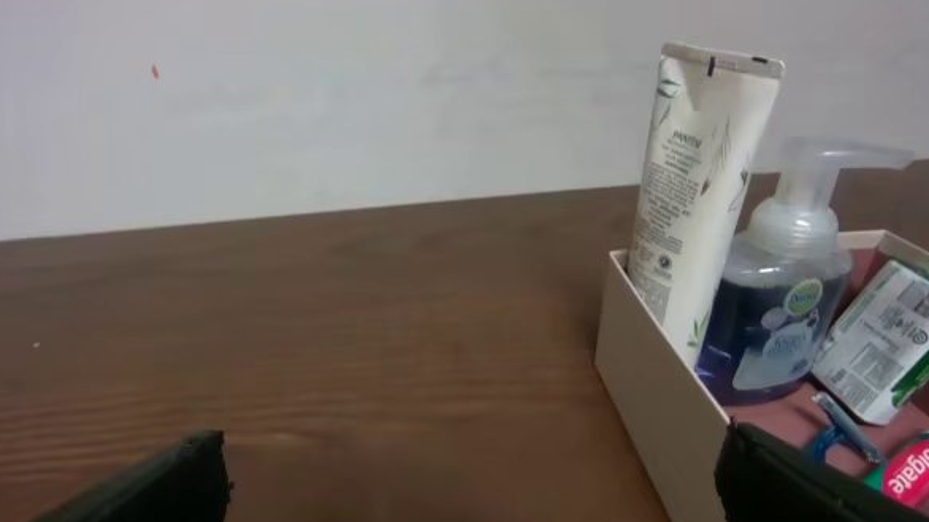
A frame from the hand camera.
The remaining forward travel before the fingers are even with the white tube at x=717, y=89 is 0.176 metres.
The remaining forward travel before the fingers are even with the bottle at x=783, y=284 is 0.176 metres.
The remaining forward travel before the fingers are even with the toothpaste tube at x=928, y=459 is 0.125 metres.
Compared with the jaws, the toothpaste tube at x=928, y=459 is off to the right.
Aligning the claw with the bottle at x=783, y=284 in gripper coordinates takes 0.176 metres right and 0.057 metres down.
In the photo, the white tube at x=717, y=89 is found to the right of the gripper.
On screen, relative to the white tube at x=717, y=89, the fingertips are lower.
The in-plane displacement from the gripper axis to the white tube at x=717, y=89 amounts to 0.117 metres right and 0.044 metres up.
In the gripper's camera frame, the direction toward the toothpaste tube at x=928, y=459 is down.
